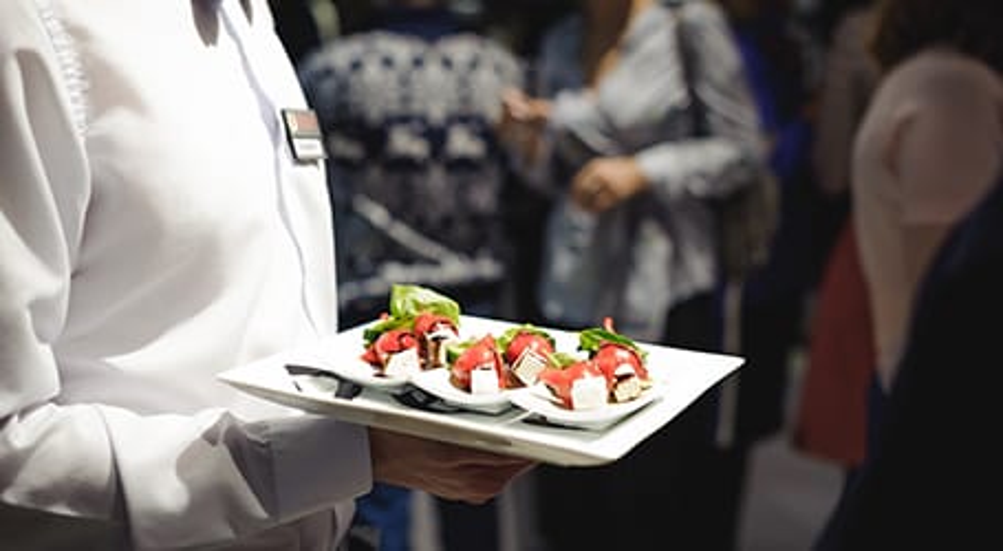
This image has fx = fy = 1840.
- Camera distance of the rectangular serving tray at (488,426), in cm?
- 123.6 cm
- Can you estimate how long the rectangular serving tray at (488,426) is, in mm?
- 350 mm
